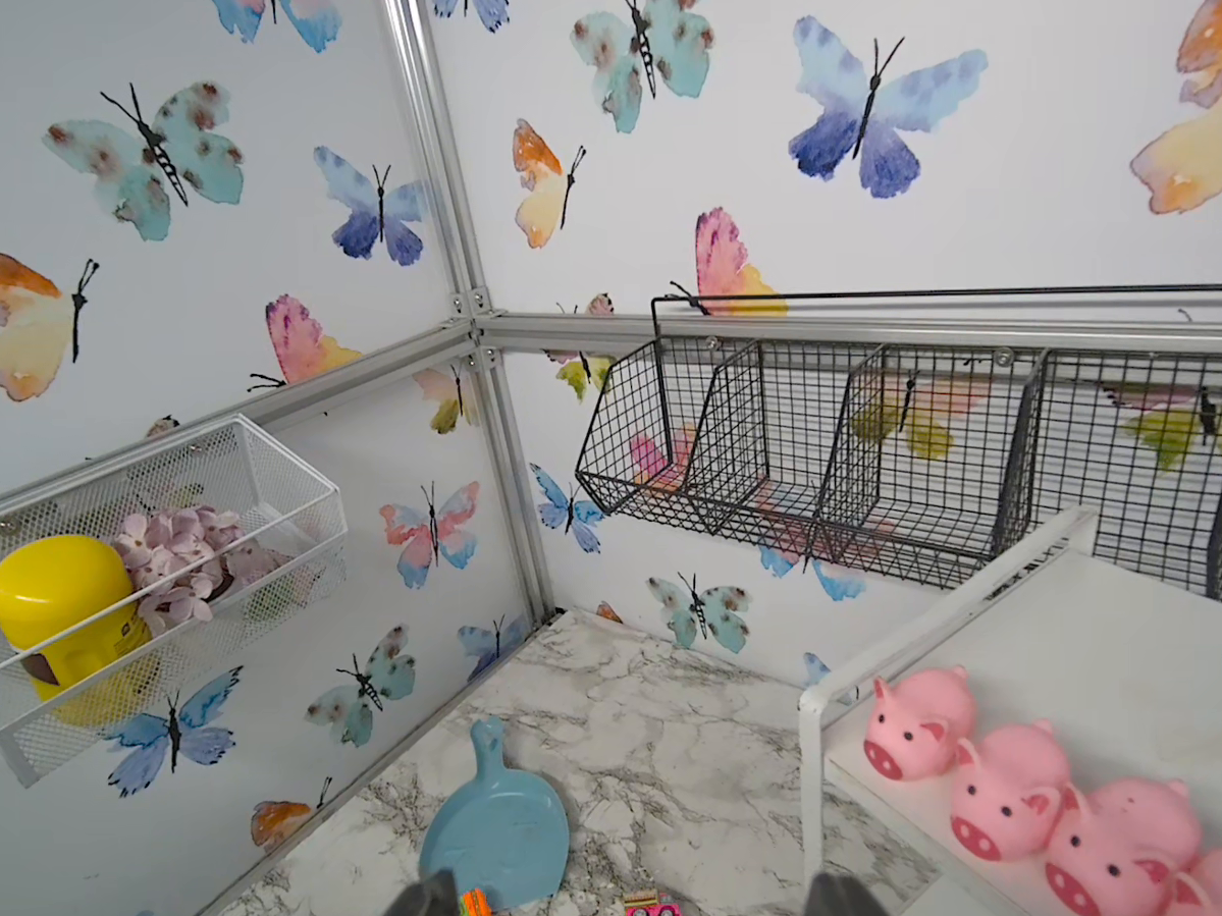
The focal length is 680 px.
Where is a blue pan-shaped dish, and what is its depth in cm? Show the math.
Pixel: (495, 837)
Edges: (451, 795), (568, 844)
Size in the image = sqrt((568 - 451)^2 + (844 - 795)^2) = 127 px
Physical size ≈ 13.3 cm
Depth = focal length * physical size / size in the image = 680 * 13.3 / 127 = 71.2 cm
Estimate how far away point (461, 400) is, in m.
0.868
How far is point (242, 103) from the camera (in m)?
0.628
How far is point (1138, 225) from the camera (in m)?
0.443
